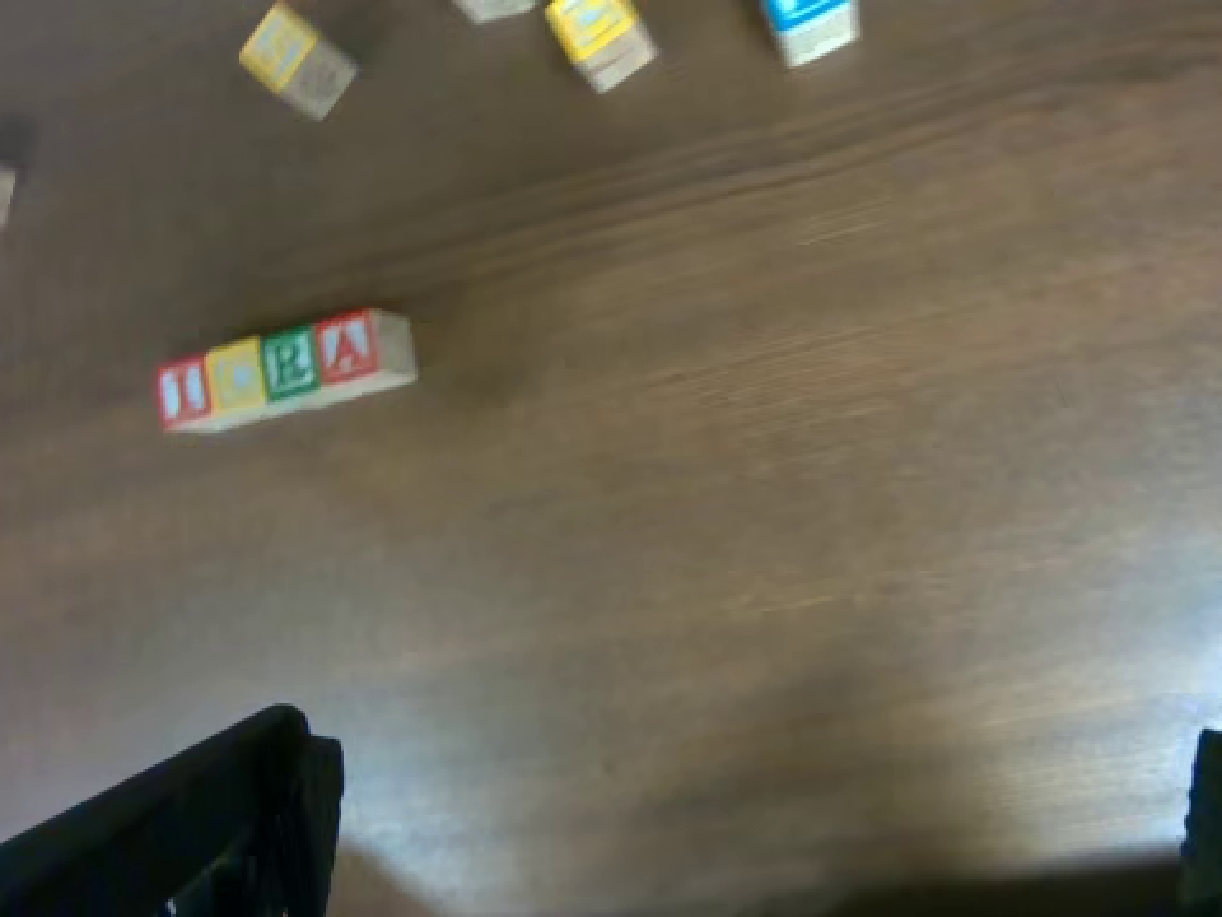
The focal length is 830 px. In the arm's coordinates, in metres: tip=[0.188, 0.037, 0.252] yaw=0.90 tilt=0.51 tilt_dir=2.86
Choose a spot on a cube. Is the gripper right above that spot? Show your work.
Cube: at (296, 62)
Spot straight below the gripper: (851, 561)
Error right in the picture: about -0.261 m
Error up in the picture: about 0.232 m
Picture right, in the arm's axes = (cos(yaw), sin(yaw)) = (cos(0.90), sin(0.90)) = (0.622, 0.783)
Picture up, in the arm's axes = (-sin(yaw), cos(yaw)) = (-0.783, 0.622)
Move = error right * picture right + error up * picture up = -0.261 * (0.622, 0.783) + 0.232 * (-0.783, 0.622) = (-0.344, -0.060) m
Goal = tip + move = (0.188, 0.037) + (-0.344, -0.060) = (-0.156, -0.023) m
Distance to move = sqrt((-0.344)^2 + (-0.060)^2) = 0.349 m
Lined up (within 0.02 m)? 0.349 >= 0.02, so no
